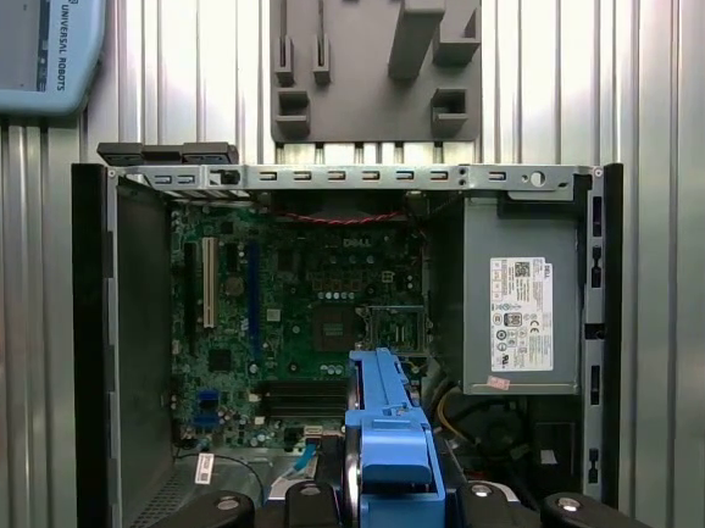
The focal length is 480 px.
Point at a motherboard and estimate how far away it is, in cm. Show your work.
Pixel: (277, 294)
Edges: (172, 328), (426, 328)
Span in pixels = 426 − 172 = 254 px
True span ≈ 24.5 cm
Distance from the camera = focal length × true span / span in pixels = 480 × 24.5 / 254 = 46.3 cm
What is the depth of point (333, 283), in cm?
45.9
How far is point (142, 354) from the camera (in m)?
0.387
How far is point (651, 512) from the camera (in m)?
0.489
